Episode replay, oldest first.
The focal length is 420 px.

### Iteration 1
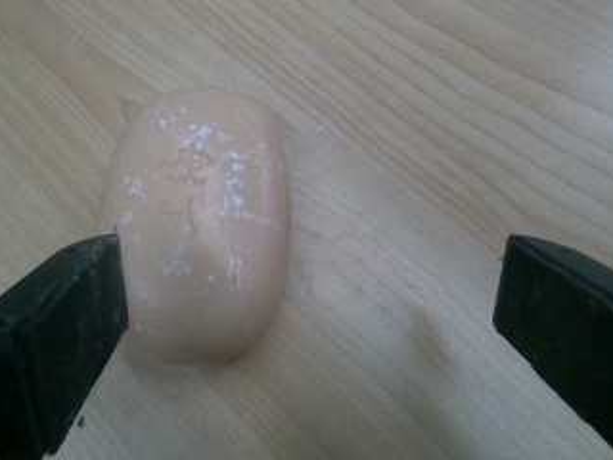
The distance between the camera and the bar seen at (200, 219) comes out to 11cm.

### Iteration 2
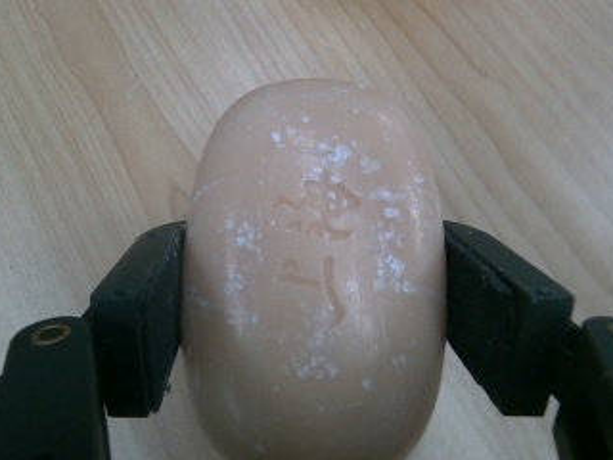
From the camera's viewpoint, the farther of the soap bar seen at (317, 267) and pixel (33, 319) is pixel (33, 319).
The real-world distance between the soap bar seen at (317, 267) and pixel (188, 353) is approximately 3cm.
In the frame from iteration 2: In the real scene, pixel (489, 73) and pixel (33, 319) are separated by 19cm, point to point.

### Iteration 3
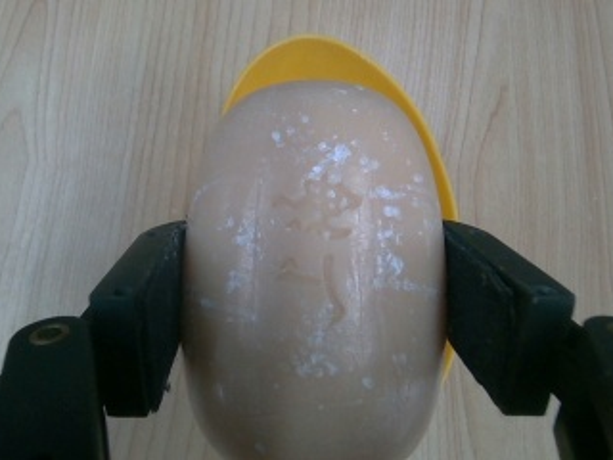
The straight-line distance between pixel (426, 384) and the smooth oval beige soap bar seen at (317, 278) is 3cm.
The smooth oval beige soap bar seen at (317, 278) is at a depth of 7cm.
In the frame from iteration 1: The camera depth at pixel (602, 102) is 16cm.
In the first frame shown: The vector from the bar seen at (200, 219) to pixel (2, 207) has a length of 9cm.
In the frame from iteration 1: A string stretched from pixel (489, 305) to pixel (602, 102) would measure 9cm.
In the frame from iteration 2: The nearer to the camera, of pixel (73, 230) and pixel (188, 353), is pixel (188, 353).
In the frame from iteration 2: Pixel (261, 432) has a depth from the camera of 7cm.
